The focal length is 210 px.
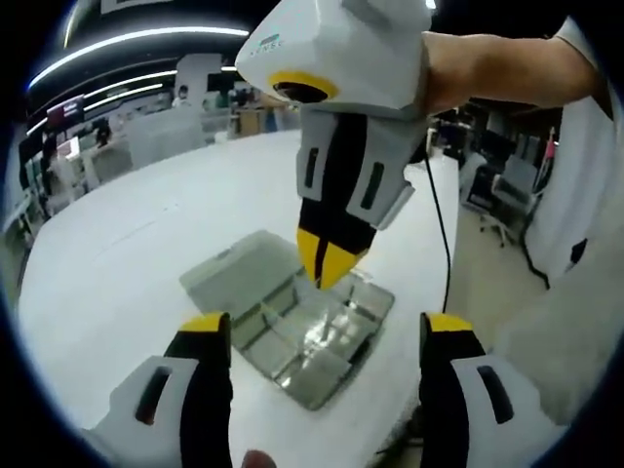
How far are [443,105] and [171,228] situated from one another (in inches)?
19.03

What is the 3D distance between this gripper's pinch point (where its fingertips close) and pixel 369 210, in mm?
67

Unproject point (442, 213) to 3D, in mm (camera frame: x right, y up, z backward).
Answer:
(352, 39, -530)

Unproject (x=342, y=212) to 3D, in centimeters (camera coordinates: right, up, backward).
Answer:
(1.3, 0.9, -12.6)

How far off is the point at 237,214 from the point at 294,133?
3.565ft

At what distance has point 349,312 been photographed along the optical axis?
0.26 meters

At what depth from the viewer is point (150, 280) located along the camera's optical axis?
0.808ft

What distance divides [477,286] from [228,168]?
189.2 centimetres

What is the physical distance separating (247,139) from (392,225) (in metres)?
1.00

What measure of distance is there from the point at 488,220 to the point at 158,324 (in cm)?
323.3

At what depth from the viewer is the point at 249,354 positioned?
19.4 centimetres

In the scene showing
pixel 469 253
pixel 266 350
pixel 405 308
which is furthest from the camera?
pixel 469 253

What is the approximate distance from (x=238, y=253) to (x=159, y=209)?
324 mm

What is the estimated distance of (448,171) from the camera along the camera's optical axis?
3.202 ft

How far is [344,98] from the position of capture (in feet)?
0.23

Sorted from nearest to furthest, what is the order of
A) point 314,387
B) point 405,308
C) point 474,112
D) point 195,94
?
1. point 314,387
2. point 405,308
3. point 474,112
4. point 195,94

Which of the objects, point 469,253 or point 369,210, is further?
point 469,253

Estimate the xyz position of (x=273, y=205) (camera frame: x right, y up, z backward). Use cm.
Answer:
(-11.1, 4.9, -47.1)

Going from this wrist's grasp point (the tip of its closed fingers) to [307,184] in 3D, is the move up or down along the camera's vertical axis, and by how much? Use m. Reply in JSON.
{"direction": "up", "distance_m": 0.078}

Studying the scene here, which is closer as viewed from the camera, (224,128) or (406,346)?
(406,346)

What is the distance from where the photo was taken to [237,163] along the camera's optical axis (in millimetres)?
711

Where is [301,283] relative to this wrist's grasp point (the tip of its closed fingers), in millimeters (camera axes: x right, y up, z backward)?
(-20, -16, -113)

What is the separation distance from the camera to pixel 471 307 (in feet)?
3.75

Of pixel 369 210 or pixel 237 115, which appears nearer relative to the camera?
pixel 369 210

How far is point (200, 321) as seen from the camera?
3.42 inches

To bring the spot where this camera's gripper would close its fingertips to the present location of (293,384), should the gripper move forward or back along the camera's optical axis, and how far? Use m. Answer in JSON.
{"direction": "forward", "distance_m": 0.046}

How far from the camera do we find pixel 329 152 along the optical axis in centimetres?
12.1
